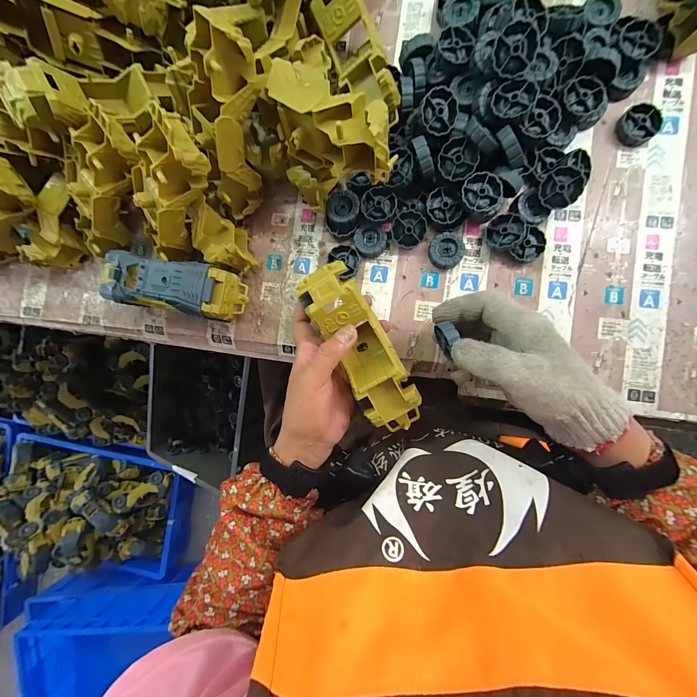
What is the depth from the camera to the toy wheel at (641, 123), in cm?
32.4
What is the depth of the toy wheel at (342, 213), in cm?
35.2
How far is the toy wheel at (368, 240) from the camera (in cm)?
35.2
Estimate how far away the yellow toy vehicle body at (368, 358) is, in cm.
29.2
